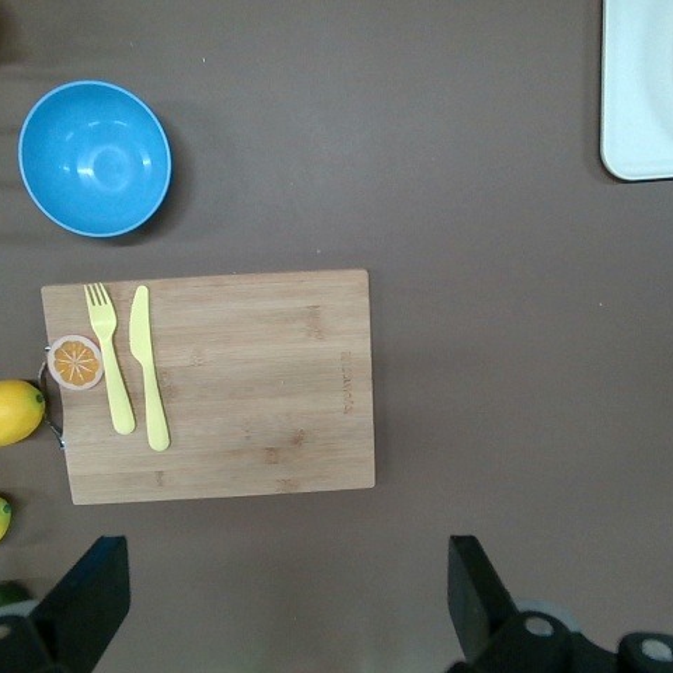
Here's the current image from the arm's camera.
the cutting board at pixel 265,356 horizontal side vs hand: left
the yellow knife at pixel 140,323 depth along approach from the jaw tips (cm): 39
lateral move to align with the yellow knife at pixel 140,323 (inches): 7 to the left
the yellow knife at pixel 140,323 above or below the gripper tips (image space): above
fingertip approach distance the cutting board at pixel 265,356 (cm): 40
